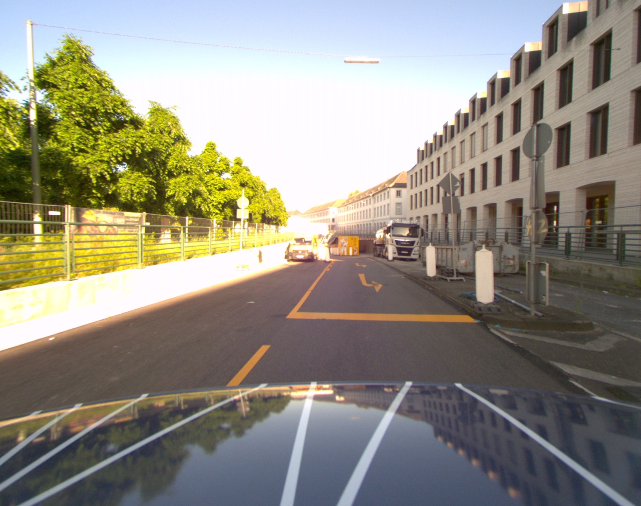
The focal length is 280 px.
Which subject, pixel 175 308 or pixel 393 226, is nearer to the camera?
pixel 175 308

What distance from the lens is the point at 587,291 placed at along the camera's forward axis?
8.83 m

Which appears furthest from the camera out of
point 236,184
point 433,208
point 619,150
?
point 433,208

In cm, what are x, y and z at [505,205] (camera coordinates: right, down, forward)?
(1541, -397, 2372)

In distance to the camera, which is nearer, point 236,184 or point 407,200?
point 236,184

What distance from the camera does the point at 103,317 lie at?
5.86m

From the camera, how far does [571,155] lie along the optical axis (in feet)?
55.0

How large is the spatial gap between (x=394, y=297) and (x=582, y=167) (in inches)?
630

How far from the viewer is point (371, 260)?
25.6 metres

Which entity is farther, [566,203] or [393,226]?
[393,226]

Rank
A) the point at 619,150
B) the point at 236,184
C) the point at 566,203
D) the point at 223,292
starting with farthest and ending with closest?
the point at 236,184
the point at 566,203
the point at 619,150
the point at 223,292

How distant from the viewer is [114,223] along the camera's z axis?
1095 cm

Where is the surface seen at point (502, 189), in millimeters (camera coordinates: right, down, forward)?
(15466, -5458, 24113)

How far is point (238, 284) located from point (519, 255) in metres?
13.3

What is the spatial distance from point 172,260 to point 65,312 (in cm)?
520

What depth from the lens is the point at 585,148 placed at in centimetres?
1580

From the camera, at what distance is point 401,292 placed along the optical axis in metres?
9.11

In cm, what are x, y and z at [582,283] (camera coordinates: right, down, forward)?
(878, 100, 971)

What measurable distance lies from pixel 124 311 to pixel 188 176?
15.0 m

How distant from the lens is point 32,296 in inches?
201

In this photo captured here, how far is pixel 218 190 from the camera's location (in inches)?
1061

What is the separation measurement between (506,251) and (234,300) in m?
10.7

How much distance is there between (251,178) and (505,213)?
26457mm
